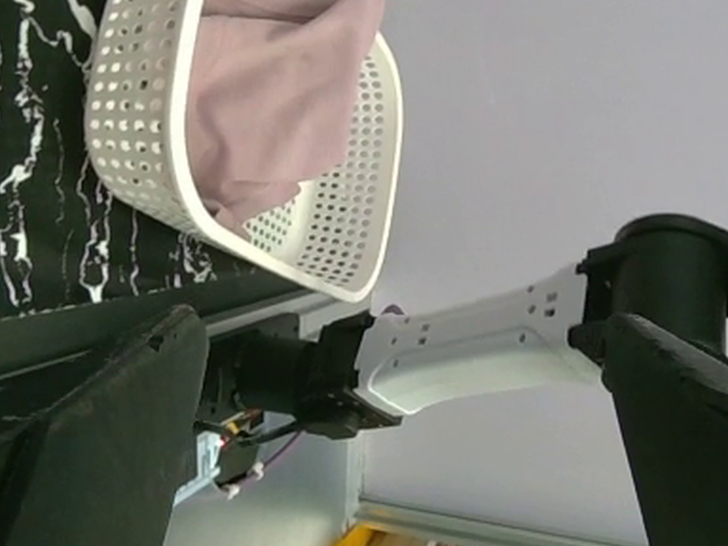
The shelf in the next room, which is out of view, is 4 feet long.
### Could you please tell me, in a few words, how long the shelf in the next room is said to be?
4 feet long

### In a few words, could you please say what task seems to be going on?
Possibly handling laundry

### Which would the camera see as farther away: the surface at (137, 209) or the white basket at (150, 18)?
the surface at (137, 209)

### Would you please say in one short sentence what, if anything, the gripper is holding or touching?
The gripper does not appear to be holding anything.

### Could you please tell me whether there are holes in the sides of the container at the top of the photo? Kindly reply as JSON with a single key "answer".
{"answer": "yes"}

